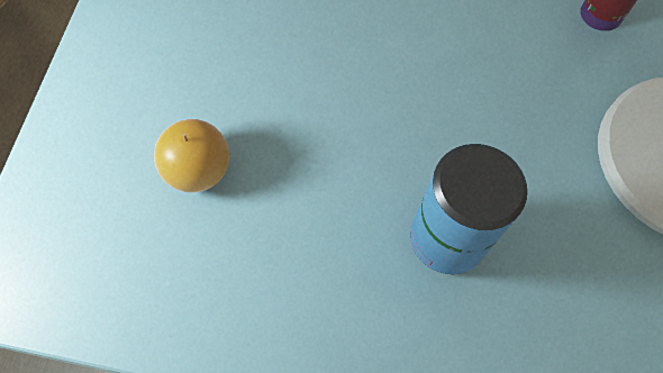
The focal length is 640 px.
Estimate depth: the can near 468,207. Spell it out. Forty-four centimetres
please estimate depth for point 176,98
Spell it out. Sixty-one centimetres
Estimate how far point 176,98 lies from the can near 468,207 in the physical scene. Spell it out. Thirty-one centimetres
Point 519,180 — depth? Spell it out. Forty-five centimetres
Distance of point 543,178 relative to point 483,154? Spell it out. Fifteen centimetres
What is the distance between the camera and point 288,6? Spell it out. Sixty-six centimetres
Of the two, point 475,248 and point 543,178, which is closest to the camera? Point 475,248
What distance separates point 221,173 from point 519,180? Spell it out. Twenty-five centimetres
